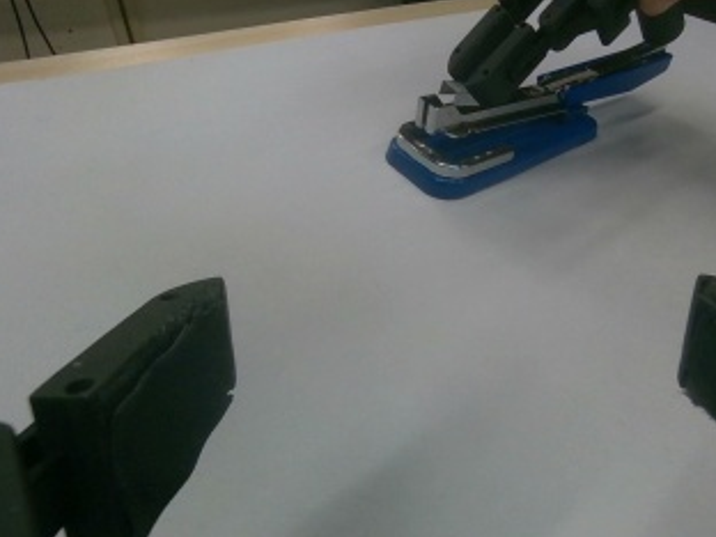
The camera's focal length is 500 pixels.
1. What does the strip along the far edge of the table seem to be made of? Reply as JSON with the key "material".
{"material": "wood"}
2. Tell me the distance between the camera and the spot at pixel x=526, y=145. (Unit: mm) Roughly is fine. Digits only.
271
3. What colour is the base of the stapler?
Blue
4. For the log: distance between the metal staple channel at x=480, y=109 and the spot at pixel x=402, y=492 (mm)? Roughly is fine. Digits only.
193
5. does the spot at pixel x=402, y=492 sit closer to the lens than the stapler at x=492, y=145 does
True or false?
true
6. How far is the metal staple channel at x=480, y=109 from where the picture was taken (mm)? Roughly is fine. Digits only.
257
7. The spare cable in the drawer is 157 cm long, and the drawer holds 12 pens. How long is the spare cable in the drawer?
The spare cable in the drawer is 157 cm long.
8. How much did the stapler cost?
The photo doesn't show what the stapler cost, so I can't tell.
